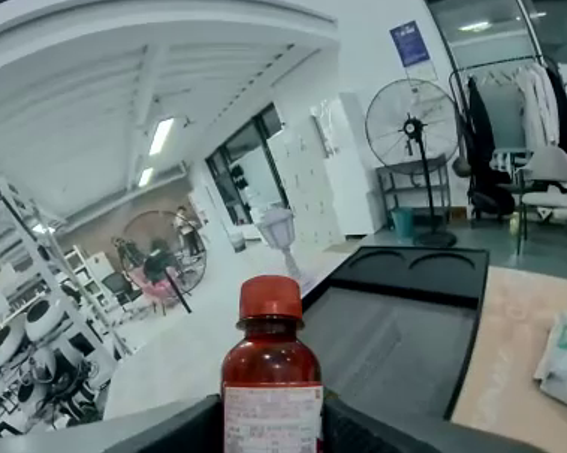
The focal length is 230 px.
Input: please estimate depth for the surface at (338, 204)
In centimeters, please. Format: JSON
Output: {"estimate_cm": 311.7}
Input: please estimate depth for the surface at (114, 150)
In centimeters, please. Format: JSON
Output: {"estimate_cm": 354.0}
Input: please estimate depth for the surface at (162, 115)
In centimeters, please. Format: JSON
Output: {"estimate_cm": 340.2}
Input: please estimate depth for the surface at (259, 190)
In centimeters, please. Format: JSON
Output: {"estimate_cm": 552.9}
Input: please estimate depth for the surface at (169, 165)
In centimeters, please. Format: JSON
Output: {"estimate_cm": 590.0}
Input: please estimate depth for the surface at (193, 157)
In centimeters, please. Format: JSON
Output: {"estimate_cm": 618.8}
